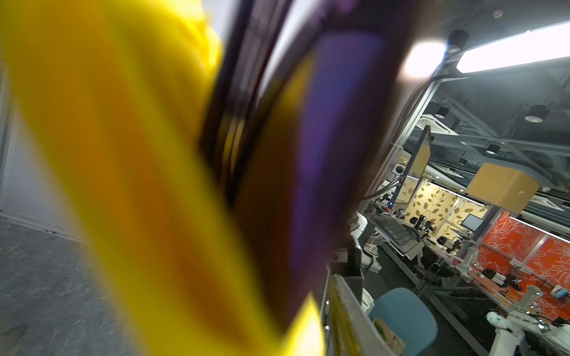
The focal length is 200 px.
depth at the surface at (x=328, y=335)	12.8 cm
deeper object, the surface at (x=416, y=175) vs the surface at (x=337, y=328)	the surface at (x=416, y=175)
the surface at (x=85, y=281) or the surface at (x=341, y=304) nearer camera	the surface at (x=341, y=304)
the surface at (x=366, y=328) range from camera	6.4 cm
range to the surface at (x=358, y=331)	6.3 cm
